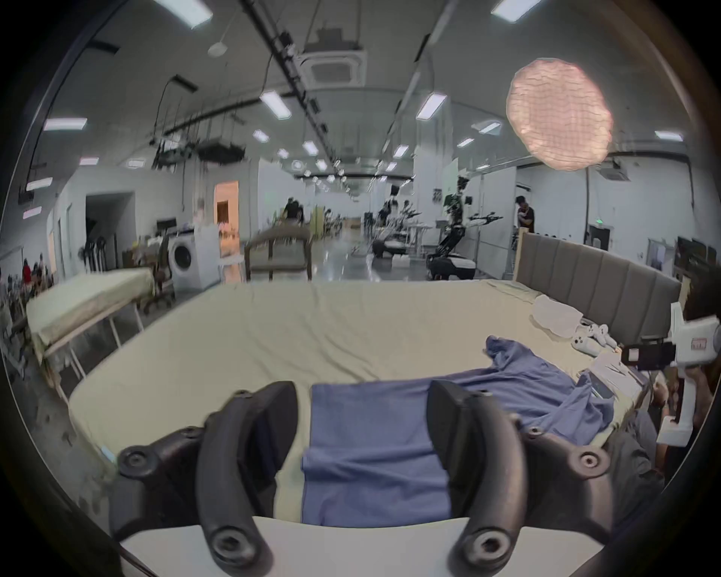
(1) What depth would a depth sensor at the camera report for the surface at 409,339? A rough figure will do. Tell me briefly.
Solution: It's roughly 2 ft from the lens.
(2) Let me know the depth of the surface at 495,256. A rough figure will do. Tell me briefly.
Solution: Its depth is about 10 ft.
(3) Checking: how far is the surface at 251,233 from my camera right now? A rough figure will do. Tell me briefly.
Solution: 21 ft.
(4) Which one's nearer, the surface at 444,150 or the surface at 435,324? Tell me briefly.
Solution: The surface at 435,324, it seems.
